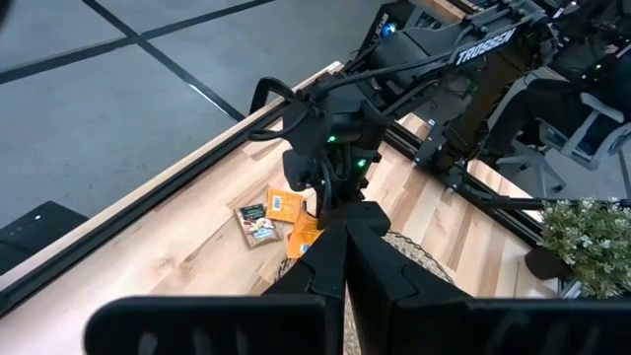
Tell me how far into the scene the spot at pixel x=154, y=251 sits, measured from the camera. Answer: 45.6 centimeters.
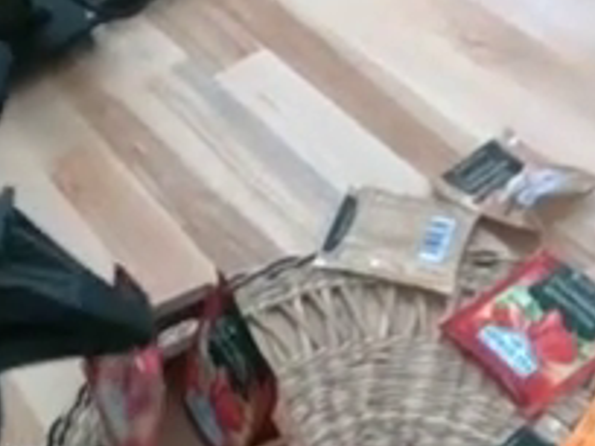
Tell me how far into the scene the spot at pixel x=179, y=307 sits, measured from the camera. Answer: 44.2 centimeters.
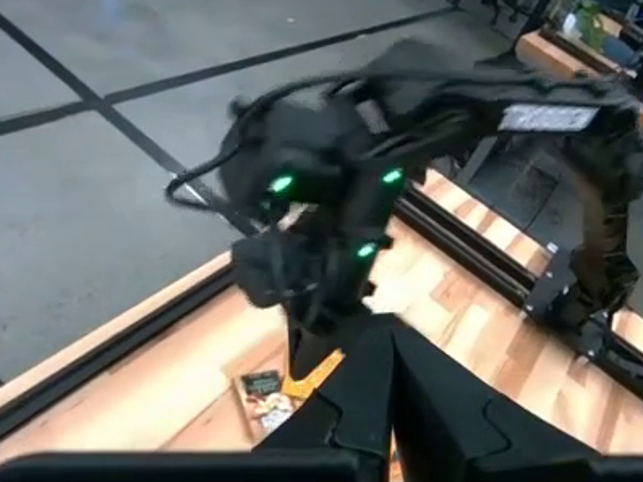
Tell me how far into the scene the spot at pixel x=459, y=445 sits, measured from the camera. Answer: 6.0 centimeters.
